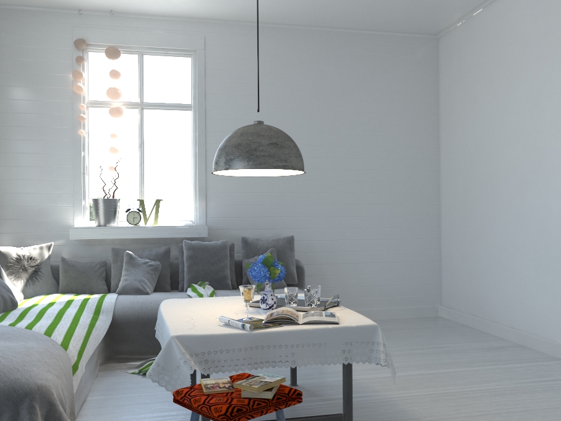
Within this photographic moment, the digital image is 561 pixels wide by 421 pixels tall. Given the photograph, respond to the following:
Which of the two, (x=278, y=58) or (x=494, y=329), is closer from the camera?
(x=494, y=329)

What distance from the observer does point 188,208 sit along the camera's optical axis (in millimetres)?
6592

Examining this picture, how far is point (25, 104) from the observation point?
6171 mm

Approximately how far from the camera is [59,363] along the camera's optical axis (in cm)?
332

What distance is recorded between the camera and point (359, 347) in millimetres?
2955

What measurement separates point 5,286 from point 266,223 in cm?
304

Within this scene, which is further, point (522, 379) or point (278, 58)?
point (278, 58)

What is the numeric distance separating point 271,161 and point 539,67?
343 cm

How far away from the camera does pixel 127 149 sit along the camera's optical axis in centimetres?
646

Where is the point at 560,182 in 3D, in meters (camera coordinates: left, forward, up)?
(-2.56, 4.96, 0.25)

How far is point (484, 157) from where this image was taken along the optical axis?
6.16 metres

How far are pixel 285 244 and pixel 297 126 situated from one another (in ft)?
5.03

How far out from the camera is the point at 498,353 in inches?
203

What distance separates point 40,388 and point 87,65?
4456mm

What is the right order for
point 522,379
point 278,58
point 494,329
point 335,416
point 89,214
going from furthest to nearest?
point 278,58
point 89,214
point 494,329
point 522,379
point 335,416

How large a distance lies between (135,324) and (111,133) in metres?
2.37

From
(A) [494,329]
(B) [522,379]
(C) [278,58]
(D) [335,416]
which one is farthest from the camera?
(C) [278,58]

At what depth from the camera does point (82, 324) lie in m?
4.46

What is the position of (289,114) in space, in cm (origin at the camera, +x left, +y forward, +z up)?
(-12, 679, 119)

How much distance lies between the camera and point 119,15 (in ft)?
20.9

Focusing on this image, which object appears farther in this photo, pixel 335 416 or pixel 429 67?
pixel 429 67

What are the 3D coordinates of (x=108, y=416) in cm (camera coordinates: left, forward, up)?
(114, 364, -136)

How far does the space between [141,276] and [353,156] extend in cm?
302
